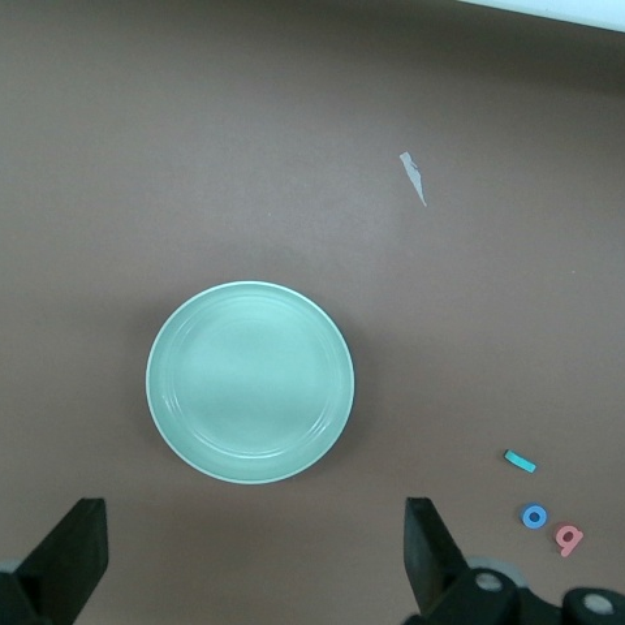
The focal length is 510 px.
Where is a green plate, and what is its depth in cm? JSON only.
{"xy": [251, 374], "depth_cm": 50.1}
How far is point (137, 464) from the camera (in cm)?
51.8
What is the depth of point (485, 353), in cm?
50.4
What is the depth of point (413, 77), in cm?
47.2
